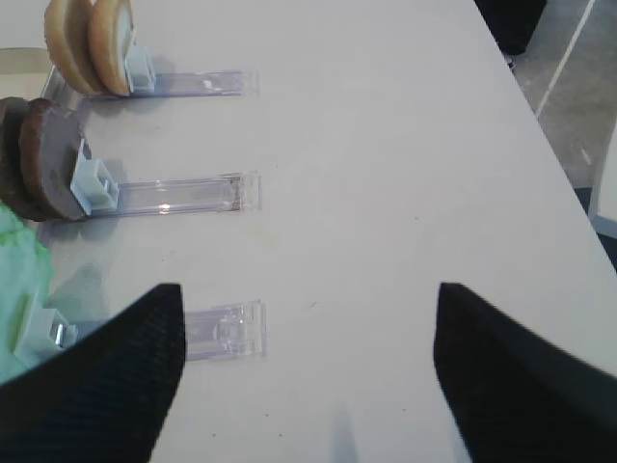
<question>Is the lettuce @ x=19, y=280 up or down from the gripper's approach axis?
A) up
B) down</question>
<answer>B</answer>
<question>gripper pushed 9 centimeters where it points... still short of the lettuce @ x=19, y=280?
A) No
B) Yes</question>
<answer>B</answer>
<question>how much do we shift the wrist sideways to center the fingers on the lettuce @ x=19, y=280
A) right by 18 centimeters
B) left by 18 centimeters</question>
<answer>B</answer>
